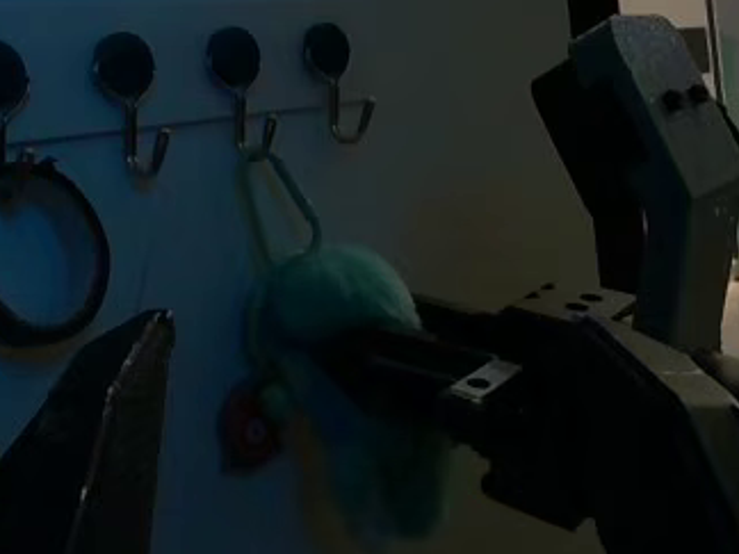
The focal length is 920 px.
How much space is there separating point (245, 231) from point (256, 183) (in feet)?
0.058

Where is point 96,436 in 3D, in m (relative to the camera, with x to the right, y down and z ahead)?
(-0.025, 0.014, 0.081)

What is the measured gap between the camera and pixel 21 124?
0.254 m

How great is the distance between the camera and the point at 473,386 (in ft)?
0.871

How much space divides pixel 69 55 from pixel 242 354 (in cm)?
11.6

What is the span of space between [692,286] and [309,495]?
0.536ft

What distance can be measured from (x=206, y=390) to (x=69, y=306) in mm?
61

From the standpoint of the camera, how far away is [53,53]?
263 millimetres

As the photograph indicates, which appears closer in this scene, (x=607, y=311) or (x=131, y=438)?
(x=131, y=438)

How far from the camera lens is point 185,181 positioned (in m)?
0.298

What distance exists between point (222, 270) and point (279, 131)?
56 mm

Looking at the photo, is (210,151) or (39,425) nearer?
(39,425)

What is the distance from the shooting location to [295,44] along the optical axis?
335 millimetres

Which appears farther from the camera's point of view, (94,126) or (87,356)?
(94,126)

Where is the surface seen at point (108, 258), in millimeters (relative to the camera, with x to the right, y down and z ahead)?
(-80, -6, 275)

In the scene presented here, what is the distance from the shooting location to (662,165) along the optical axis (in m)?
0.240

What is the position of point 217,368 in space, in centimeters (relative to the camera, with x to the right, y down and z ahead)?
(-5.2, 3.1, 31.0)

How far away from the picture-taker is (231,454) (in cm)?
31.5

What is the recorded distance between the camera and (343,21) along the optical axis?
354 mm

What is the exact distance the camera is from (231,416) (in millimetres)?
315
